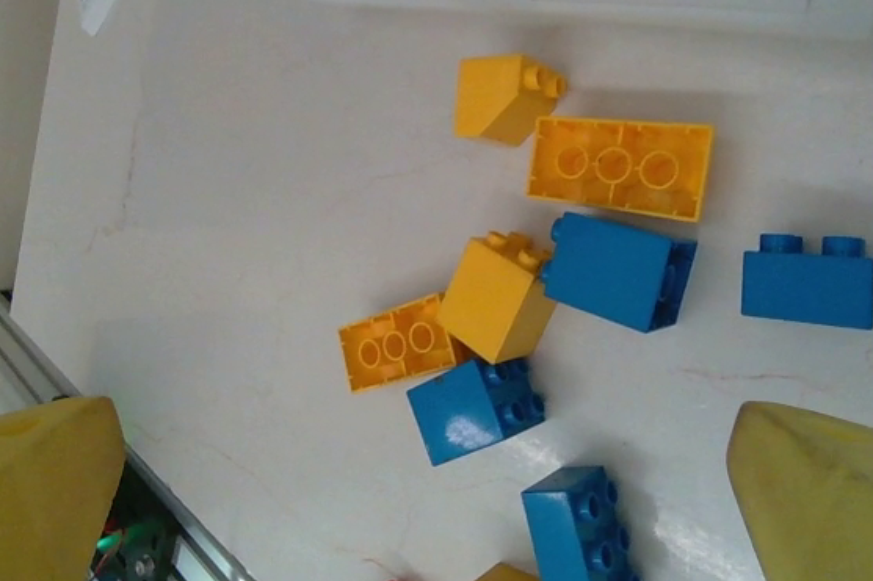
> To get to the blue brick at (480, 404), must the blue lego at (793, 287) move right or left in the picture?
Left.
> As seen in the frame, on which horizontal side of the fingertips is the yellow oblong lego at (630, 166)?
Right.
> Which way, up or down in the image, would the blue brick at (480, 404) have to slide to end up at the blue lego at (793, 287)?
Up.
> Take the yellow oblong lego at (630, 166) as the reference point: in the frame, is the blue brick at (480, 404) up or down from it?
Down.
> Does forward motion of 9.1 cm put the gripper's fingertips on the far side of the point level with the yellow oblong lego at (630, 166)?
No.
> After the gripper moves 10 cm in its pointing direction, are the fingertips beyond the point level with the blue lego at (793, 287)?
Yes.
